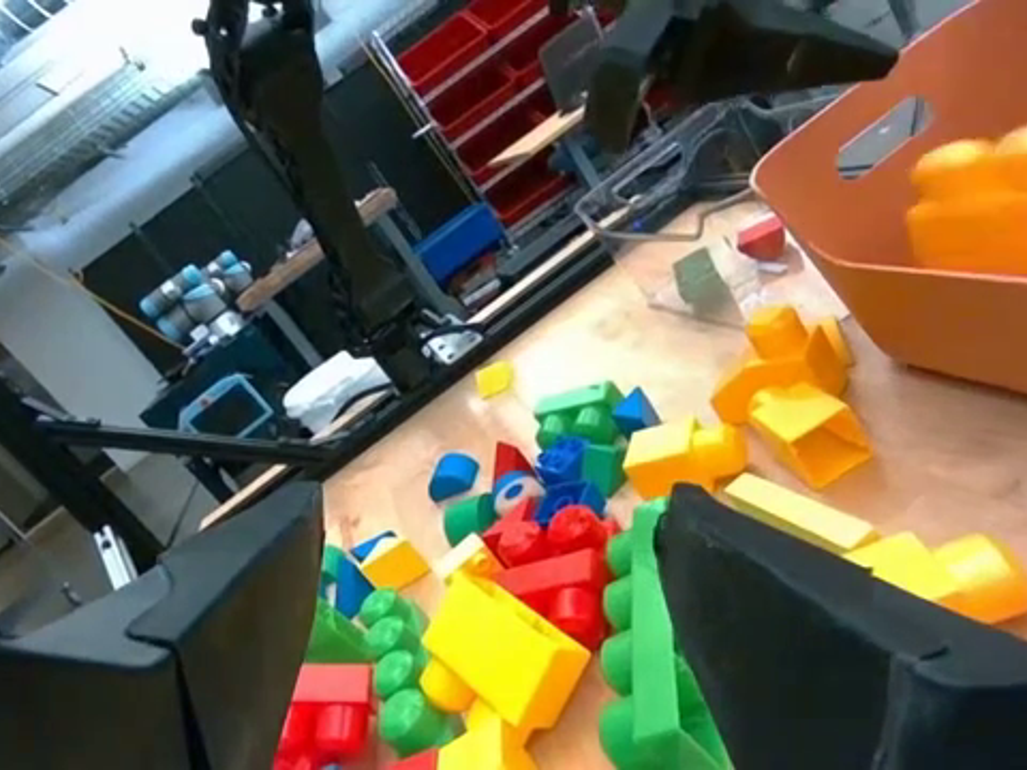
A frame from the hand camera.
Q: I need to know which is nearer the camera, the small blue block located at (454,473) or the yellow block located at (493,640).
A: yellow block
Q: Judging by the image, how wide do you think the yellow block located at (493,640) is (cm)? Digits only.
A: 4.1
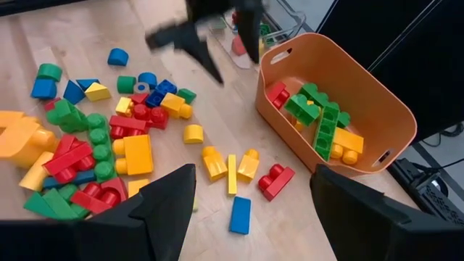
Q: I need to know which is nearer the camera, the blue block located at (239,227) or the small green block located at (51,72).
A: blue block
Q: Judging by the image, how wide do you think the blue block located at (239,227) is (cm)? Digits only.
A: 3.0
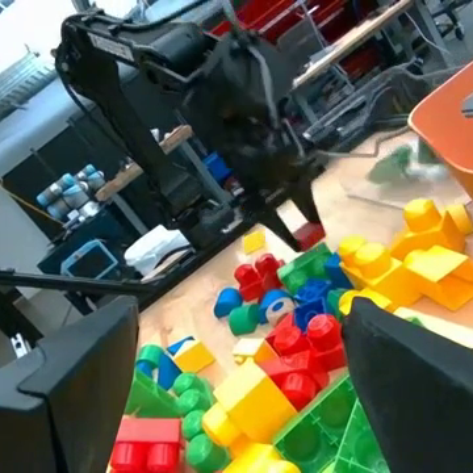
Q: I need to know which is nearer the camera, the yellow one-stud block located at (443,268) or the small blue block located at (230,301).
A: yellow one-stud block
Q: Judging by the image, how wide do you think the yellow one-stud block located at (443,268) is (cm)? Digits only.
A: 4.4
